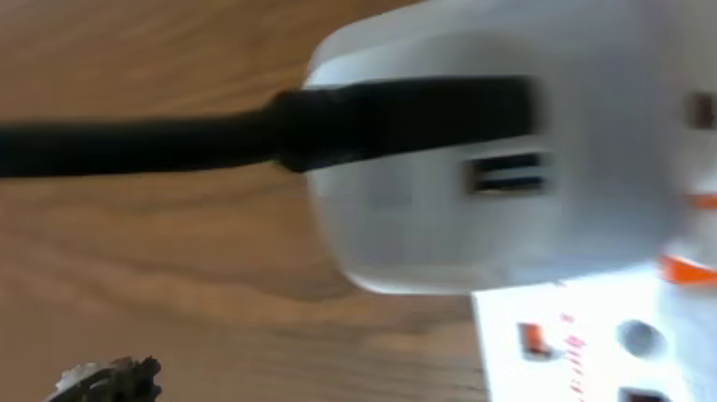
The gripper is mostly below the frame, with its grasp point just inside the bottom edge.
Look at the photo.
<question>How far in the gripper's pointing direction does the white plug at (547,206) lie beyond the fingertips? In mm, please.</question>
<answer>5 mm</answer>
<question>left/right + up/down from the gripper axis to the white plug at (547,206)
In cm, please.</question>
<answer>right 1.6 cm / up 3.0 cm</answer>
